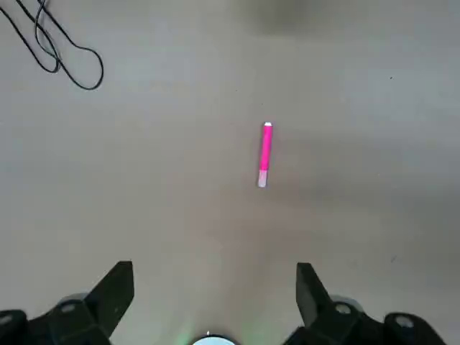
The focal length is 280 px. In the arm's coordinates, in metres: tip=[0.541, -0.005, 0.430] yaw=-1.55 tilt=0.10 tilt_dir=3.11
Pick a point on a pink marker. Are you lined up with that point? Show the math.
Pink marker: at (264, 154)
Where the gripper would land: (231, 154)
Error right in the picture ≈ 0.067 m
Error up in the picture ≈ 0.001 m
Picture right, in the arm's axes = (cos(yaw), sin(yaw)) = (cos(-1.55), sin(-1.55)) = (0.021, -1.000)
Picture up, in the arm's axes = (-sin(yaw), cos(yaw)) = (1.000, 0.021)
Move = error right · picture right + error up · picture up = 0.067 · (0.021, -1.000) + 0.001 · (1.000, 0.021) = (0.002, -0.067) m
Target = tip + move = (0.541, -0.005) + (0.002, -0.067) = (0.543, -0.072) m
Length of the move = √(0.002² + (-0.067)²) = 0.067 m
Lined up (within 0.02 m)? 0.067 ≥ 0.02, so no
